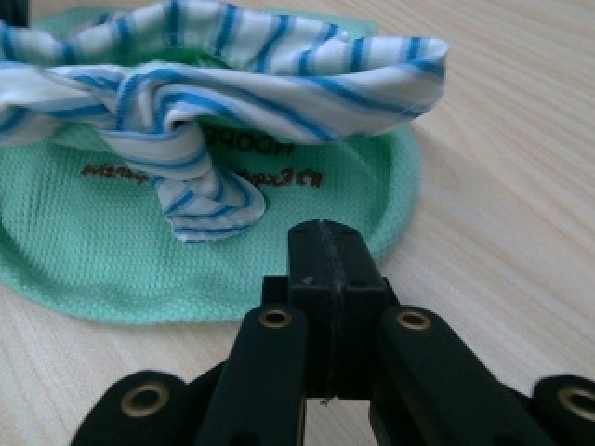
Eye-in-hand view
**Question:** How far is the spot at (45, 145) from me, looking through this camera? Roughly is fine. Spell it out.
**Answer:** Seven inches

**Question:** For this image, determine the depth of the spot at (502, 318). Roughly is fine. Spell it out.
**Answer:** Five inches

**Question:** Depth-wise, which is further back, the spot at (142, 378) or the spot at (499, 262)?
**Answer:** The spot at (499, 262)

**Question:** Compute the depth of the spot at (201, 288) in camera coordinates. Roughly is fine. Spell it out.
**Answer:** Six inches

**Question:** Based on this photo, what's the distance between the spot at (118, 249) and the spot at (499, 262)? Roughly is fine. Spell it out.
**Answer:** Five inches

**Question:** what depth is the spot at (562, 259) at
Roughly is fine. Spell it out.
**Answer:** Six inches

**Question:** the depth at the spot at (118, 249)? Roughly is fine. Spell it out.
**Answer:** Six inches

